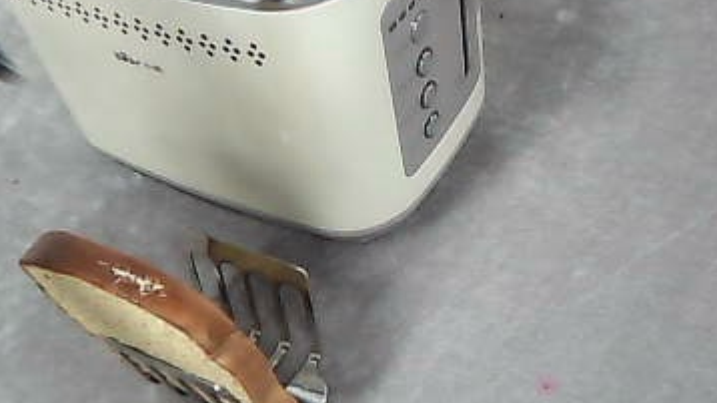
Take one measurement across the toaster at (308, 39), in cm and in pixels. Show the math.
True size ≈ 24.2 cm
Edge pixels: (31, 39), (479, 39)
Size in pixels = 479 - 31 = 448 px
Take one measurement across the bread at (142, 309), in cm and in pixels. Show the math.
True size ≈ 12.1 cm
Edge pixels: (30, 248), (283, 387)
Size in pixels = √((283 - 30)² + (387 - 248)²) = 289 px
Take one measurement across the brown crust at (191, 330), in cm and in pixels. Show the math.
True size ≈ 13.3 cm
Edge pixels: (44, 235), (294, 398)
Size in pixels = √((294 - 44)² + (398 - 235)²) = 298 px
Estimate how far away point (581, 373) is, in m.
0.437
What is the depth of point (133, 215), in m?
0.567
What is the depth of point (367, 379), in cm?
46.4
